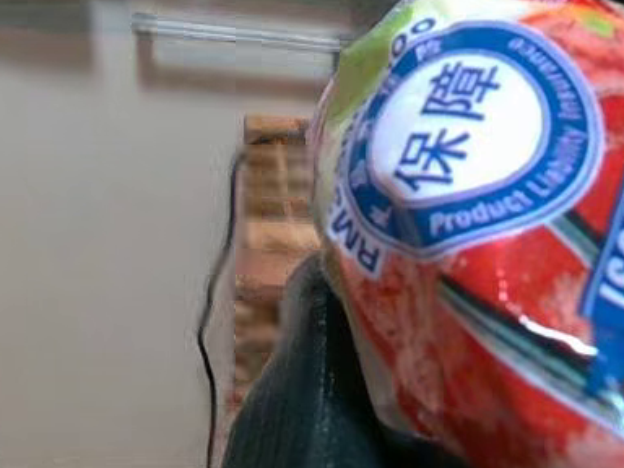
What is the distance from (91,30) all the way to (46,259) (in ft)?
0.83

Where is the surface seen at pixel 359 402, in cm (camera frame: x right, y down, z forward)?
(0.5, 1.6, 6.5)

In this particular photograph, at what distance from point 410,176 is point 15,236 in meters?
0.70

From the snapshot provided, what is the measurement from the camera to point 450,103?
6.1 cm

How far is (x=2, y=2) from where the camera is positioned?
56.9 cm

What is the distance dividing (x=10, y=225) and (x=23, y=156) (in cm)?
8.1

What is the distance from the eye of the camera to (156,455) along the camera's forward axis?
0.86m

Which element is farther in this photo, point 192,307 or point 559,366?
point 192,307

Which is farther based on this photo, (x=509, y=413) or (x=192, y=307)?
(x=192, y=307)

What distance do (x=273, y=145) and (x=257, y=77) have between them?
66 mm

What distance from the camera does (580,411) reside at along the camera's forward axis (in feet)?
0.19

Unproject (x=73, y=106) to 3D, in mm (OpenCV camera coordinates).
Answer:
(-221, -119, 619)

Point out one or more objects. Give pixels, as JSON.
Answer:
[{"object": "packet", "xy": [535, 223]}]

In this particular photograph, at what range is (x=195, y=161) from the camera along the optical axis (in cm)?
65.2

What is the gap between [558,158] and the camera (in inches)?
2.33

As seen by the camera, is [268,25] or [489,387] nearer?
[489,387]

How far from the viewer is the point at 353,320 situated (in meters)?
0.07

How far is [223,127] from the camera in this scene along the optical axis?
636 millimetres
